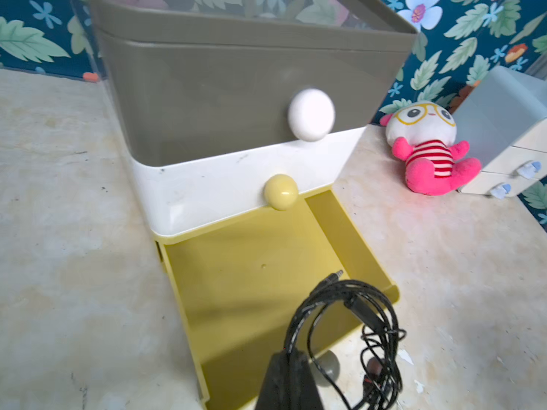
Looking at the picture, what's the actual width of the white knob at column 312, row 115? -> 2.8 cm
